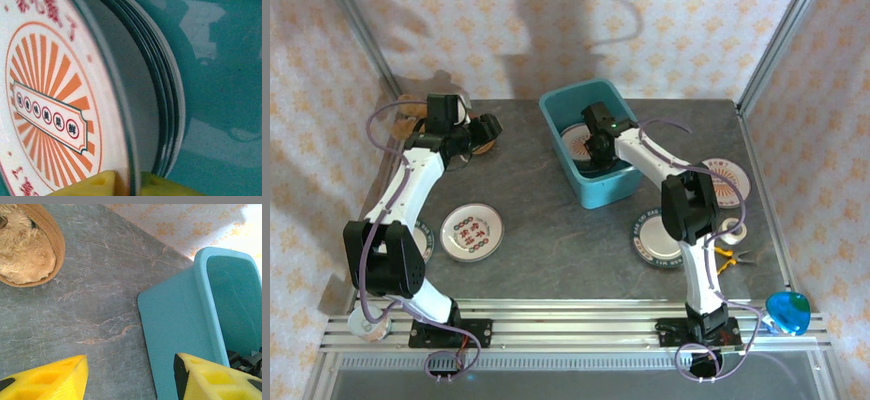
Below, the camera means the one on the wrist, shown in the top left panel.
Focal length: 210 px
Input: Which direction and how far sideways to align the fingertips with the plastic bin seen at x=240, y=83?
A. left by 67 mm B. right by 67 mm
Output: B. right by 67 mm
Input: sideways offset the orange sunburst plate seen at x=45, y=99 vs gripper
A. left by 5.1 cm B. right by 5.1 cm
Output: A. left by 5.1 cm
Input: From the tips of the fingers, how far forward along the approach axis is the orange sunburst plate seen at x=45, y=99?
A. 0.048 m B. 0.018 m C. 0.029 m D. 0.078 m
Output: A. 0.048 m
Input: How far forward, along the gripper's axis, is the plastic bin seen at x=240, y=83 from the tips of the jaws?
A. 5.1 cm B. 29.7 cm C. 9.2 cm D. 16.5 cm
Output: A. 5.1 cm
